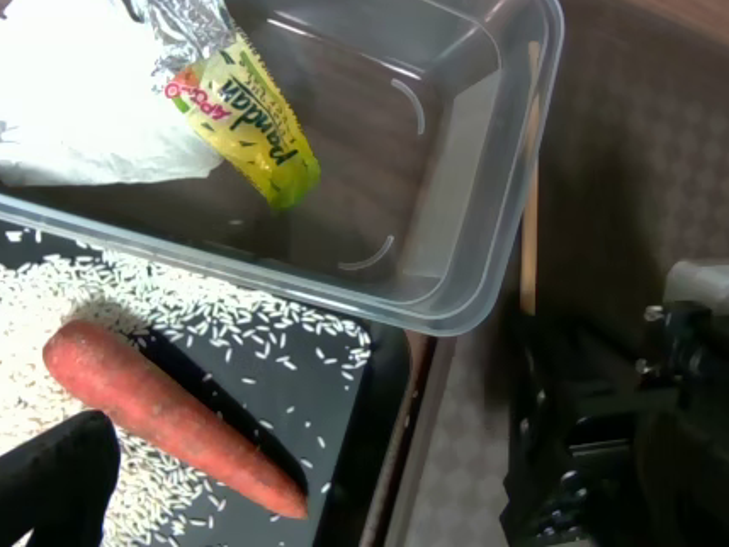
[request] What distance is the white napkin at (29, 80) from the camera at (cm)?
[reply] 23.2
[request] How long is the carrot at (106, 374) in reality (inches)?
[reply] 5.3
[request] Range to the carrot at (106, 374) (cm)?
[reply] 22.0
